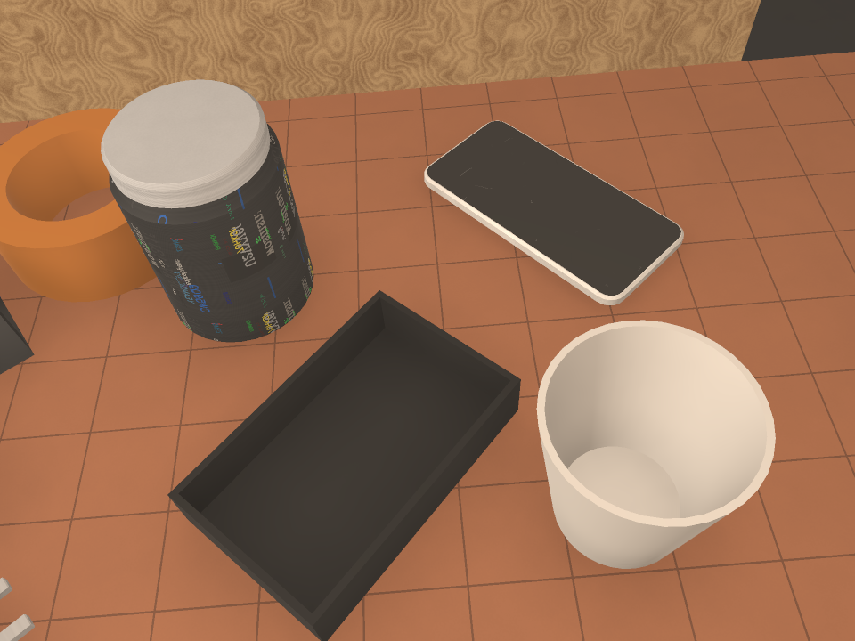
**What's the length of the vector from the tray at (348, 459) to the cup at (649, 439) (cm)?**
14.6 cm

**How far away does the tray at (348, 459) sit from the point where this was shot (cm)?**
Approximately 37.9 cm.

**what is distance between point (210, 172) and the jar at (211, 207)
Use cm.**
1.8 cm

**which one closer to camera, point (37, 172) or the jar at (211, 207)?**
The jar at (211, 207) is nearer.

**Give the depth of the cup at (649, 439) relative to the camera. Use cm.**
Roughly 36.2 cm from the viewpoint.

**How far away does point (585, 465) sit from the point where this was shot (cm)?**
Approximately 37.0 cm.

